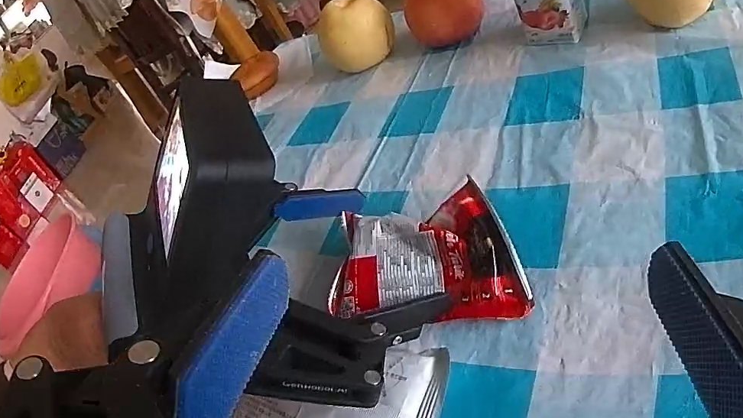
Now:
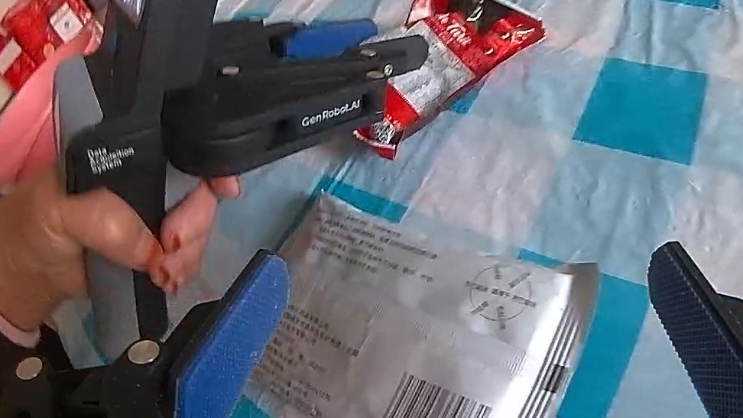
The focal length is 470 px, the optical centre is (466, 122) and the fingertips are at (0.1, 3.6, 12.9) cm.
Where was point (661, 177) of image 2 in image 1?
[534, 283]
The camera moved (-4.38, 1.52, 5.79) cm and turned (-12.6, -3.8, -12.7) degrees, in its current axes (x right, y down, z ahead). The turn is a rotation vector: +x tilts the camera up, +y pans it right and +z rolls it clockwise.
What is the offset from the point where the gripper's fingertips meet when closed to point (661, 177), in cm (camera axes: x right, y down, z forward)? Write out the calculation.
In image 1: (534, 283)
Lens distortion: too large to triangulate
Depth ≈ 18.2 cm
Right of the camera ≈ 8.1 cm
Down from the camera ≈ 2.3 cm
Offset = (right, down, depth) - fingertips = (8.1, 2.3, 18.2) - (0.1, 3.6, 12.9) = (8.0, -1.3, 5.3) cm
If I closed now, would that point be between the fingertips? no
